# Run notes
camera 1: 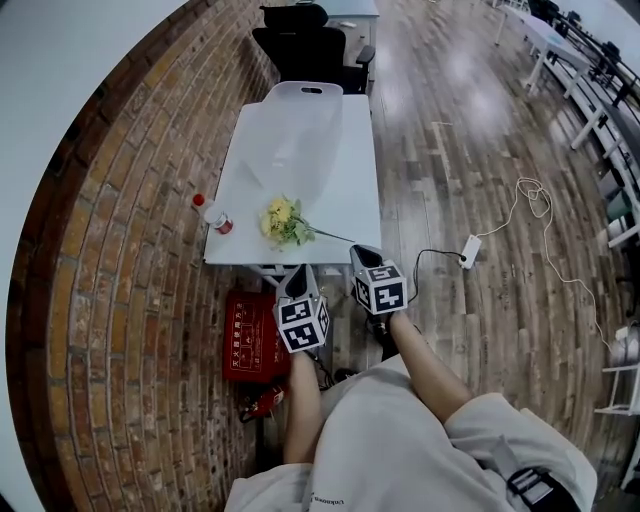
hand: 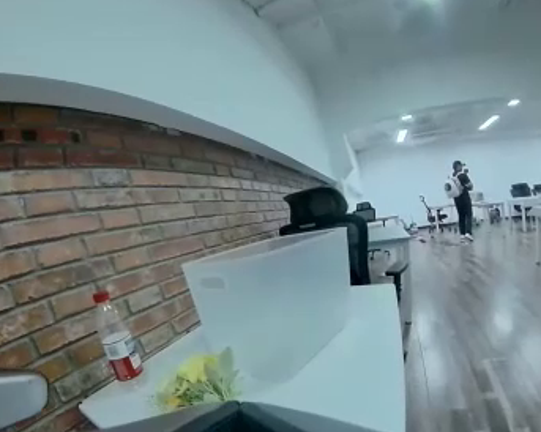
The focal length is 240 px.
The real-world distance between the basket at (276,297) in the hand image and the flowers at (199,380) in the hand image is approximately 7.0 inches.
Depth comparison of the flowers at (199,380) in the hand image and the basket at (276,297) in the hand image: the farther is the basket.
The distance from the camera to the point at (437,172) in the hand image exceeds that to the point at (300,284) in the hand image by 156.3 inches.
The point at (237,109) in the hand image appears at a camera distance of 39.9 inches.
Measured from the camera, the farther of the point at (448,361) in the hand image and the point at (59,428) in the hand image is the point at (448,361) in the hand image.
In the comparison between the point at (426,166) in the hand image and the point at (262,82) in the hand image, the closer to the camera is the point at (262,82) in the hand image.
